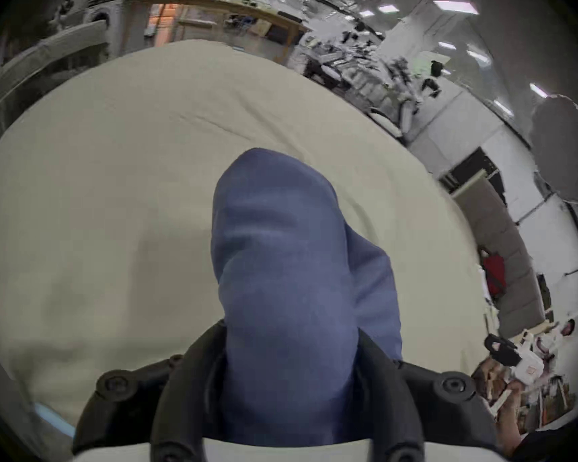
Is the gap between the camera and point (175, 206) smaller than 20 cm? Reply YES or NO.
YES
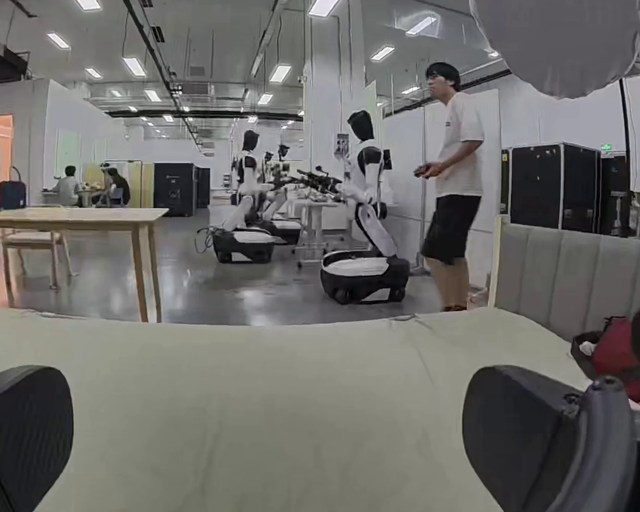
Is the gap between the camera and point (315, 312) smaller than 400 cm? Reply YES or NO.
YES
